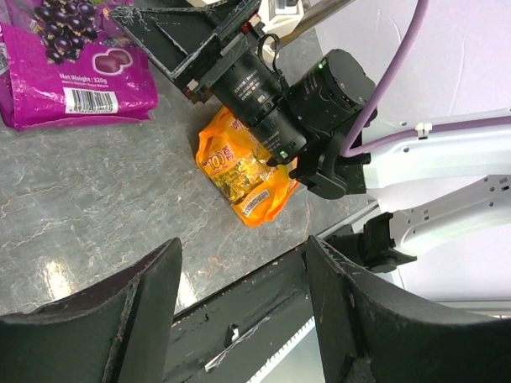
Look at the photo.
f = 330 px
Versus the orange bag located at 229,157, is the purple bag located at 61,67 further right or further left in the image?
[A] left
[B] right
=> [A] left
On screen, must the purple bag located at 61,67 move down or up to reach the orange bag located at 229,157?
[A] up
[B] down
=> [B] down
